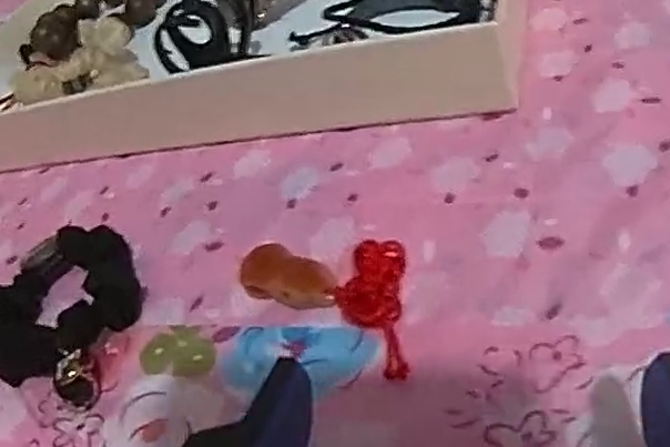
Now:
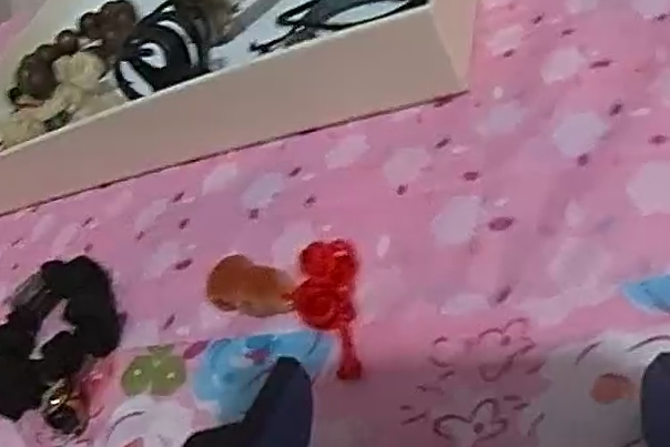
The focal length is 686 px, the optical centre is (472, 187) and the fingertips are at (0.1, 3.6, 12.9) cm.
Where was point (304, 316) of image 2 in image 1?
[346, 313]
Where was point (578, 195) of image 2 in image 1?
[628, 223]
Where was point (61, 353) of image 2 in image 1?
[78, 322]
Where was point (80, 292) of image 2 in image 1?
[102, 262]
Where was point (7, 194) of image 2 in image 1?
[14, 151]
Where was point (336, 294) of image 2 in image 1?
[385, 294]
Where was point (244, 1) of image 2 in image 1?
out of view
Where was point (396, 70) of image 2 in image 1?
[447, 80]
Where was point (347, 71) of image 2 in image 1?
[397, 74]
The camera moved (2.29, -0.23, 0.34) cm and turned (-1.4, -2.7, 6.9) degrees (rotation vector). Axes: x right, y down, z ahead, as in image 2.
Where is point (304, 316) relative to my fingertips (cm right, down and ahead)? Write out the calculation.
In image 1: (346, 313)
Lens distortion: small
Corrected for the turn = (346, 313) rotated by (1.4, 2.7, -6.9) degrees = (394, 307)
Shift in x = 394 - 304 = 90 px
Pixels from centre = 394 - 472 = -78 px
Depth = (focal length * move right - pixels from centre * move ahead) / shift = (686 * 2.29 - (-78) * 0.34) / 90 = (1570.94 - (-26.52)) / 90 = 1597.46 / 90 = 17.7 cm
Right of the camera: about -4.5 cm
Down from the camera: about 3.5 cm
Offset = (right, down, depth) - fingertips = (-4.5, 3.5, 17.7) - (0.1, 3.6, 12.9) = (-4.6, -0.1, 4.8) cm
Between the fingers? no
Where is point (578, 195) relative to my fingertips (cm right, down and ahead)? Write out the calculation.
In image 1: (628, 223)
Lens distortion: small
Corrected for the turn = (628, 223) rotated by (1.4, 2.7, -6.9) degrees = (664, 185)
Shift in x = 664 - 578 = 86 px
Pixels from centre = 664 - 472 = 192 px
Depth = (focal length * move right - pixels from centre * move ahead) / shift = (686 * 2.29 - 192 * 0.34) / 86 = (1570.94 - 65.28) / 86 = 1505.66 / 86 = 17.5 cm
Right of the camera = (x - centre x) * depth / focal length = (578 - 472) * 17.5 / 686 = 2.7 cm
Down from the camera = (y - centre y) * depth / focal length = (195 - 187) * 17.5 / 686 = 0.2 cm
Offset = (right, down, depth) - fingertips = (2.7, 0.2, 17.5) - (0.1, 3.6, 12.9) = (2.6, -3.4, 4.6) cm
Between the fingers? no
